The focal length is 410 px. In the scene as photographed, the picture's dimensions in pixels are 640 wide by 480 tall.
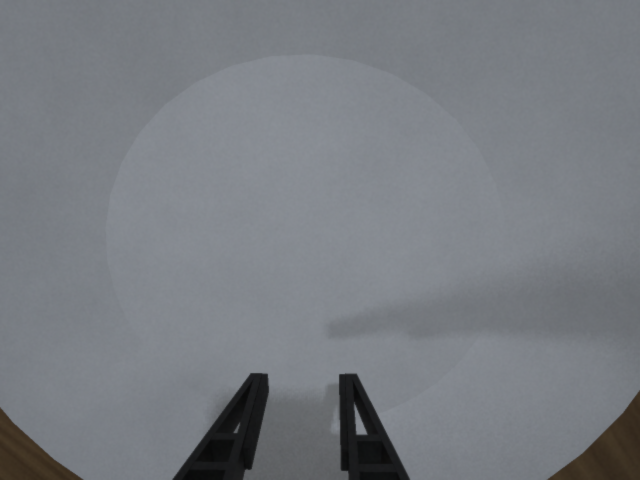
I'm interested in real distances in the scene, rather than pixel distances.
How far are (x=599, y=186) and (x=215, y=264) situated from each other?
0.414 ft

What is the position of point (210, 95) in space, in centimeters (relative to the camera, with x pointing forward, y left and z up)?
(12.7, 3.4, 4.4)

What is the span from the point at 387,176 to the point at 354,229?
0.069 feet

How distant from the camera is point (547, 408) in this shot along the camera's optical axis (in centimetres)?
15.2

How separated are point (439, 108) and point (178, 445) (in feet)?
0.527

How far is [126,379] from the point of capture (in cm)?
16.0

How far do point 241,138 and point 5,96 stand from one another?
6.7 centimetres

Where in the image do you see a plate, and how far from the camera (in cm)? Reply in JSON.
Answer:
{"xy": [319, 228], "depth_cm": 14.1}

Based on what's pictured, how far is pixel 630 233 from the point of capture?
0.127 m

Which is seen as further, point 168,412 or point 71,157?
point 168,412

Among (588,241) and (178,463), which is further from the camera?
(178,463)

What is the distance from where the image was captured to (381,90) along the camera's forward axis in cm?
12.5

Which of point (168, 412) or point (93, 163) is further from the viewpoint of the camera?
point (168, 412)

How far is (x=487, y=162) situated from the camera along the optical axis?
13.2 centimetres

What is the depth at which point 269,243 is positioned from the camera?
143 millimetres

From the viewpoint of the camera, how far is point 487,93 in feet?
0.398

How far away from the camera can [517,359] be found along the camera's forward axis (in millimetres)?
152

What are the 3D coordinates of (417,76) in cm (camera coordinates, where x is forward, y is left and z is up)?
(12.3, -2.9, 4.9)
